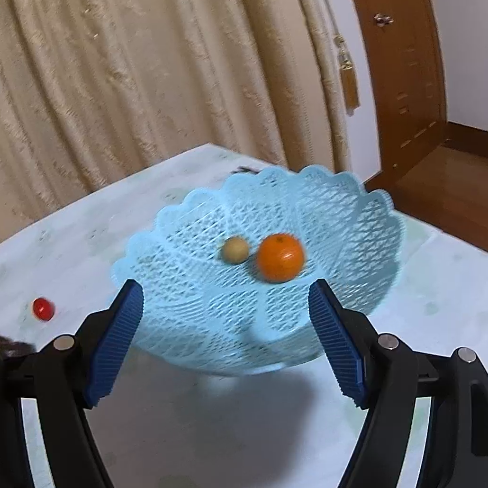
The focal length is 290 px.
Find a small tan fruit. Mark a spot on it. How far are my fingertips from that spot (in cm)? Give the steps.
Where the fingertips would meet: at (225, 290), depth ≈ 12.9 cm
Small tan fruit: at (236, 250), depth ≈ 25.1 cm
Forward = object depth - fingertip depth = 25.1 - 12.9 = 12.2 cm
Right of the fingertips ≈ 1.1 cm
Down from the fingertips ≈ -0.1 cm
Total distance = √(forward² + right² + down²) = √(12.2² + 1.1² + (-0.1)²) = 12.2 cm
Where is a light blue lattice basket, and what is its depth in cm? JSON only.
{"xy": [345, 203], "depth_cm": 23.2}
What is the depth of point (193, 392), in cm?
16.6
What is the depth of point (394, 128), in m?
1.379
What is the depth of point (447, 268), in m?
0.176
